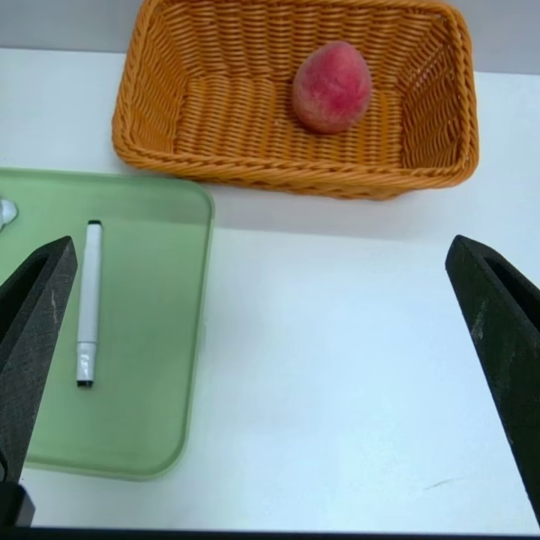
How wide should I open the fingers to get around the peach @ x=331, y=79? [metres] 0.072
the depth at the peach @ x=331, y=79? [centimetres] 42.1
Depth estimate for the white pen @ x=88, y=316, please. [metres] 0.420
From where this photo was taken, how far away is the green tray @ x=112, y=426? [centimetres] 39.9
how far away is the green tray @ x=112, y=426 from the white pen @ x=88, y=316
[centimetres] 9.4
